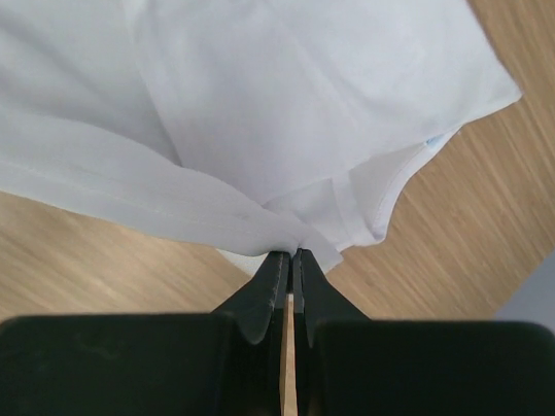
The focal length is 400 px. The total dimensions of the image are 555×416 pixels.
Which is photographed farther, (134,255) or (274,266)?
(134,255)

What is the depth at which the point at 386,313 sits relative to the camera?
0.351 meters

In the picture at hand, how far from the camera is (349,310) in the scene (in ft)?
0.290

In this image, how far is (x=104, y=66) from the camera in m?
0.236

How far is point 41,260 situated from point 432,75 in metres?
0.299

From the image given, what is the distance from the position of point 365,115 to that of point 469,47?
0.102 meters

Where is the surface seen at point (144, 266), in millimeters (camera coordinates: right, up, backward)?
(-89, -39, -275)

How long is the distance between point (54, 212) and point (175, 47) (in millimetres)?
123

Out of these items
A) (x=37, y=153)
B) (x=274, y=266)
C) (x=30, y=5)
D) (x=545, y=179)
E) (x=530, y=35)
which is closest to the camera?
(x=274, y=266)

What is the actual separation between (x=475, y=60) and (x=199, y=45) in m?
0.213

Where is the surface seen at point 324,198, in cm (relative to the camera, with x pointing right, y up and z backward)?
(3.5, 0.7, -30.0)

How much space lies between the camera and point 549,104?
1.133ft

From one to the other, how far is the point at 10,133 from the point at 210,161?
0.365ft

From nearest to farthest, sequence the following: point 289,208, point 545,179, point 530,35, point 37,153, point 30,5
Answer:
1. point 37,153
2. point 30,5
3. point 289,208
4. point 530,35
5. point 545,179

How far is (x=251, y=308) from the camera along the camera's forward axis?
0.089 metres

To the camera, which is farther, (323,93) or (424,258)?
(424,258)

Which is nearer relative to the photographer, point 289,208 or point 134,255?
point 134,255

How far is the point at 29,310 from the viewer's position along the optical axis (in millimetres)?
260

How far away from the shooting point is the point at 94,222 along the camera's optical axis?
0.258 m

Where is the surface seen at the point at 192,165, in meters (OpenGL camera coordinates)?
(-0.055, 0.028, -0.266)

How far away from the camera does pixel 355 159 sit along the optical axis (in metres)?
0.299

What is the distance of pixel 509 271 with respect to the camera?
1.267 feet
